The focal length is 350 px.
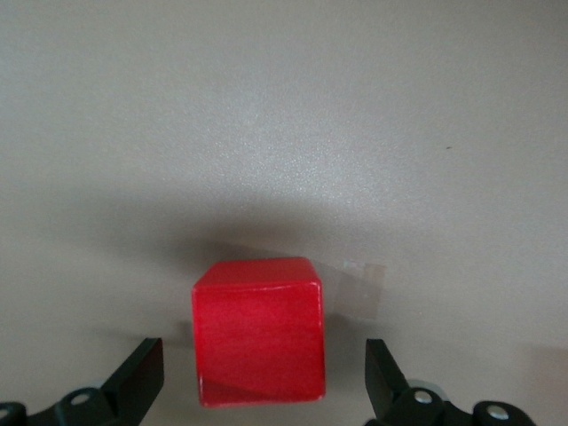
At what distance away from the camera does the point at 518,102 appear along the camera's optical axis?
0.168m

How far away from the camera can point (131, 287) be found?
0.548 feet

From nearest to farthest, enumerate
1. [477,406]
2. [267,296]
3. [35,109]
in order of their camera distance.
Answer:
[477,406] → [267,296] → [35,109]

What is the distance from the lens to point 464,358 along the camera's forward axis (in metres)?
0.178

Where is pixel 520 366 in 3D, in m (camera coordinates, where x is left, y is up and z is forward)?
(-0.123, -0.079, 0.179)

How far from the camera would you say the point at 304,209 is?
16.8 centimetres

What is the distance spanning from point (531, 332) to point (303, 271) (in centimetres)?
13.2

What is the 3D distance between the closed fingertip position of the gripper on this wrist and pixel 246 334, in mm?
42

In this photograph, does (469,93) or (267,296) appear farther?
(469,93)

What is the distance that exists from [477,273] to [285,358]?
0.364 feet

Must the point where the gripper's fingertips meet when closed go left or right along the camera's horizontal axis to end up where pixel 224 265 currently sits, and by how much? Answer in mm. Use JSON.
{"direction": "left", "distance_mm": 19}

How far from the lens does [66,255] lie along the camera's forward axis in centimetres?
16.5

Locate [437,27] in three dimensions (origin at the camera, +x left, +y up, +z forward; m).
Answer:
(-0.072, 0.091, 0.163)

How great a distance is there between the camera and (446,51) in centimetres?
16.4

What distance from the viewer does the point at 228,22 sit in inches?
6.25

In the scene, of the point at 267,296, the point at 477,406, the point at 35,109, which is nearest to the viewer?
the point at 477,406

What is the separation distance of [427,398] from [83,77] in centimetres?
18.9

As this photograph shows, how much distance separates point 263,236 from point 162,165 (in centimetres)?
5.8

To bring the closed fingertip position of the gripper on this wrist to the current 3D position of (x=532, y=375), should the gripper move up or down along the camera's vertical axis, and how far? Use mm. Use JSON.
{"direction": "down", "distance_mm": 22}

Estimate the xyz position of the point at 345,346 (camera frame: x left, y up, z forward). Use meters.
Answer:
(-0.030, -0.066, 0.175)

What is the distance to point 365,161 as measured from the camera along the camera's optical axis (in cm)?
16.7

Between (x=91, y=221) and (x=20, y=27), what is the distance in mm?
92

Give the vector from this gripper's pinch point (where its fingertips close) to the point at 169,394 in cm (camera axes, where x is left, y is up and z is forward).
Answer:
(4.9, -2.8, 0.8)

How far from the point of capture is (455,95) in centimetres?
16.6

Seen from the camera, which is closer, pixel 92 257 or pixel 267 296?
pixel 267 296

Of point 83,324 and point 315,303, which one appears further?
point 83,324

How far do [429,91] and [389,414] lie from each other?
0.141 meters
